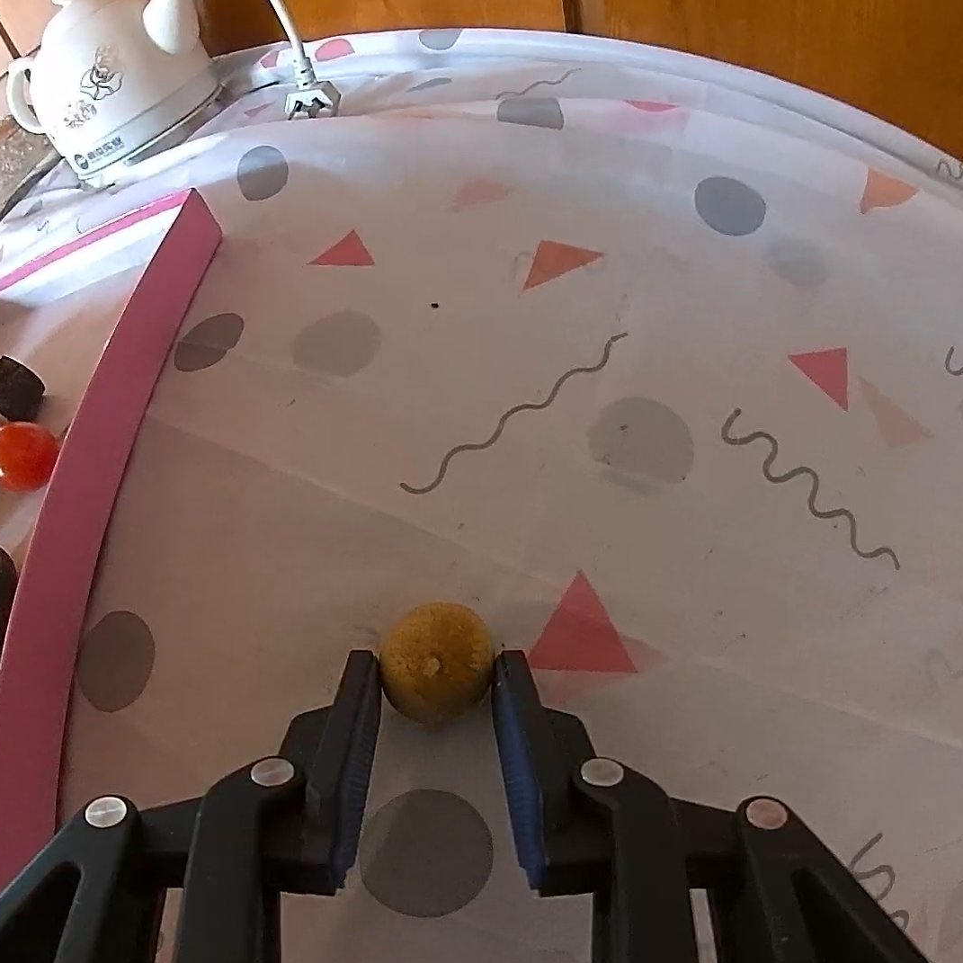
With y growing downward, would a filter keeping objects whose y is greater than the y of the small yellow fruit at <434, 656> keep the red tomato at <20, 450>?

no

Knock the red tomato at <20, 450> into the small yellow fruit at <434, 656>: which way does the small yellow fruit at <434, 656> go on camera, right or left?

right

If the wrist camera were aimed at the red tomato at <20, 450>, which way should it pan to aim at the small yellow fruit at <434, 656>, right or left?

right

